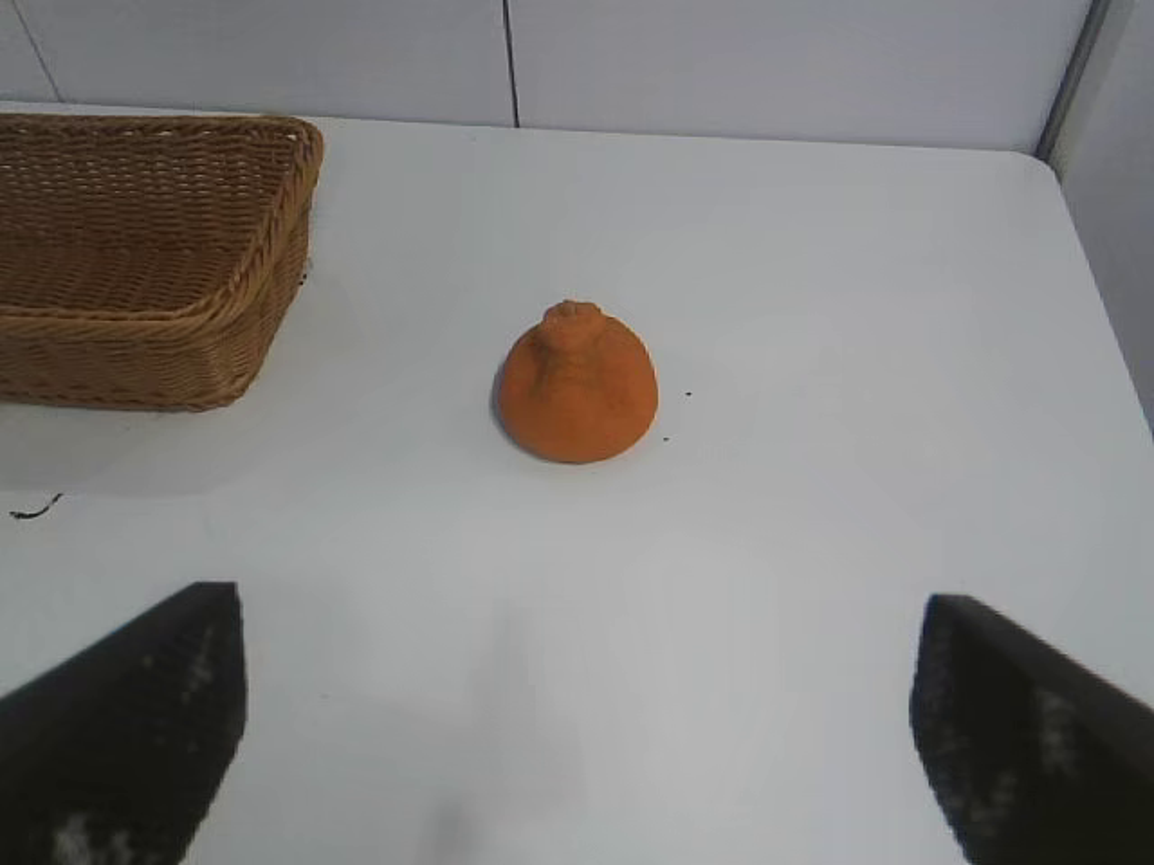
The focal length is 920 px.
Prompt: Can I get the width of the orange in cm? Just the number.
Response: 8

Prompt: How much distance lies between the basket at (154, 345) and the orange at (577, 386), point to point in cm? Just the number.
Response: 20

